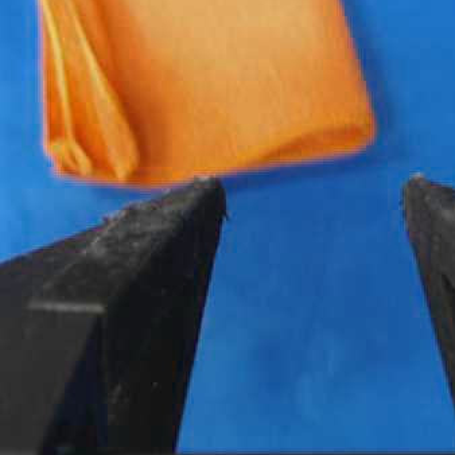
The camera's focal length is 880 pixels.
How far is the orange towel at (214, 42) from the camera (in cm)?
40.4
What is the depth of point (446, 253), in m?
0.128
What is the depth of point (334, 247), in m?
0.362
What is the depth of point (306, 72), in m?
0.394
